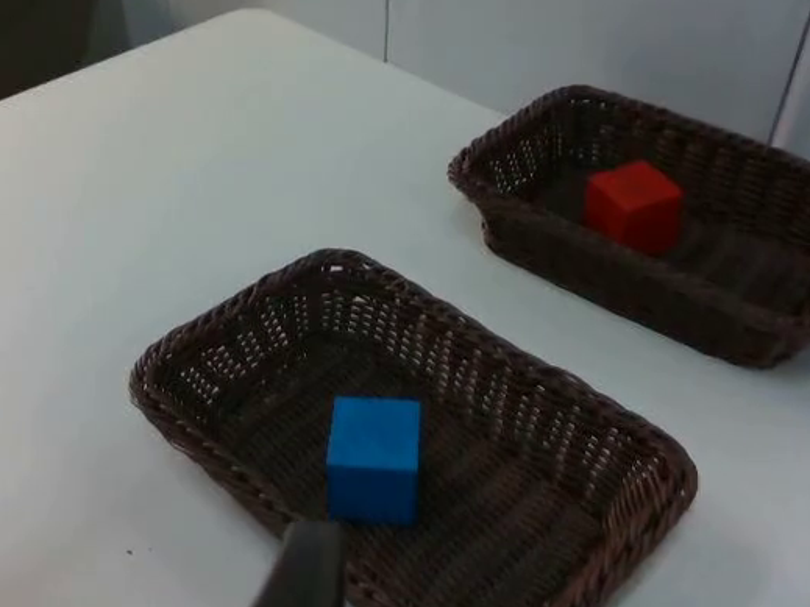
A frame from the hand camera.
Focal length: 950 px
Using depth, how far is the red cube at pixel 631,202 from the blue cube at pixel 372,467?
11.9 inches
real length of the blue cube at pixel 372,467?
2.8 inches
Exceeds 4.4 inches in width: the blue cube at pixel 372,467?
no
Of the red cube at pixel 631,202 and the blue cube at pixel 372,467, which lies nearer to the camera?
the blue cube
